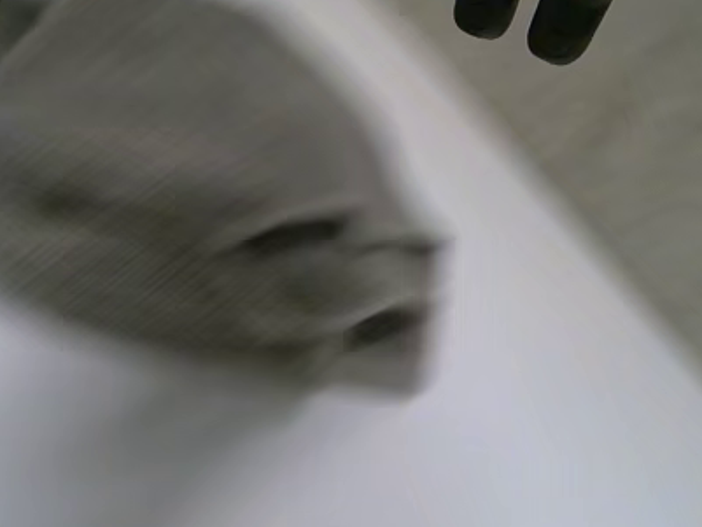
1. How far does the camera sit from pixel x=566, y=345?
about 0.561 metres
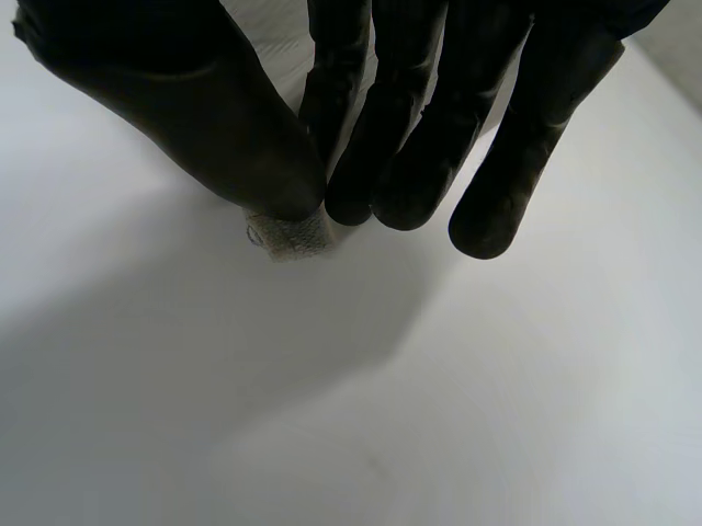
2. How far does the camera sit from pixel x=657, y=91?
about 0.517 metres
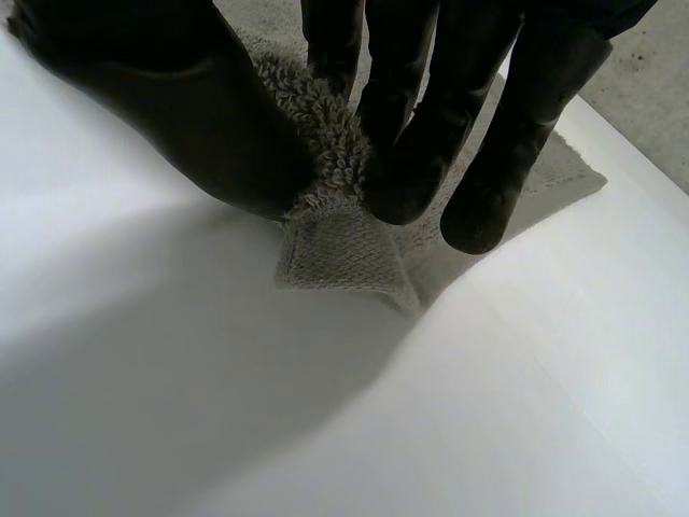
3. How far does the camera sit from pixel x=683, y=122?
about 0.549 metres
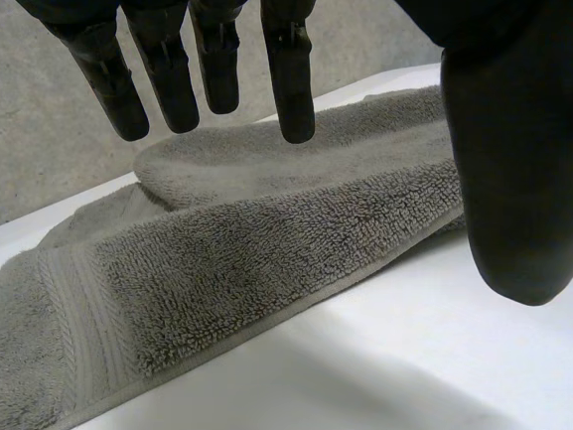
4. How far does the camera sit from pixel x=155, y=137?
about 0.708 metres
